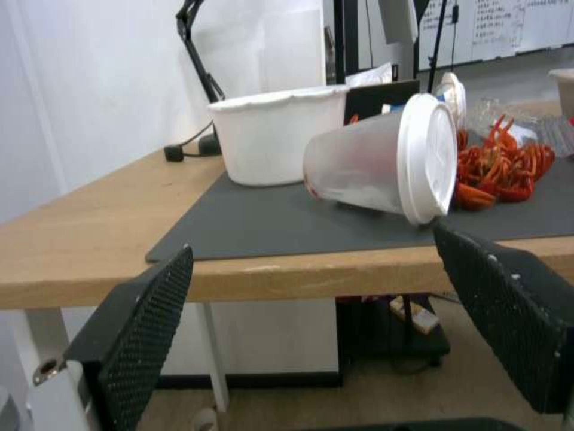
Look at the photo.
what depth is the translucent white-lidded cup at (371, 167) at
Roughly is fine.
10 inches.
